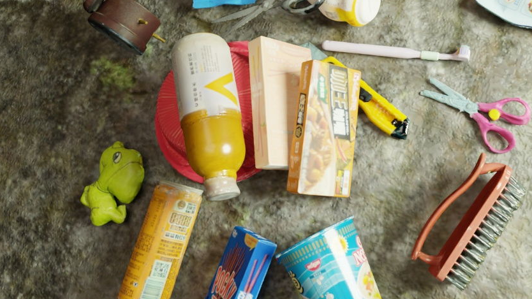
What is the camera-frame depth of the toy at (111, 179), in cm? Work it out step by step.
Opposite edges: (132, 149), (94, 225)
Physical size across the line of sight ≈ 10.9 cm
Size in pixels = √((132 − 94)² + (225 − 149)²) = 85 px
Focal length ≈ 590 px
Depth = focal length × physical size ÷ size in pixels = 590 × 10.9 ÷ 85 = 75.7 cm
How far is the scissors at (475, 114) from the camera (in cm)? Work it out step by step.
Opposite edges: (421, 91), (513, 148)
Physical size across the line of sight ≈ 13.0 cm
Size in pixels = √((513 − 421)² + (148 − 91)²) = 108 px
Depth = focal length × physical size ÷ size in pixels = 590 × 13.0 ÷ 108 = 71.0 cm
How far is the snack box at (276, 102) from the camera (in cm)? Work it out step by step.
Opposite edges: (284, 42), (256, 167)
Physical size across the line of sight ≈ 15.6 cm
Size in pixels = √((284 − 256)² + (167 − 42)²) = 128 px
Depth = focal length × physical size ÷ size in pixels = 590 × 15.6 ÷ 128 = 71.9 cm
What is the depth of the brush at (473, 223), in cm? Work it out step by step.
Opposite edges: (507, 165), (434, 276)
Physical size across the line of sight ≈ 14.6 cm
Size in pixels = √((507 − 434)² + (276 − 165)²) = 133 px
Depth = focal length × physical size ÷ size in pixels = 590 × 14.6 ÷ 133 = 64.8 cm
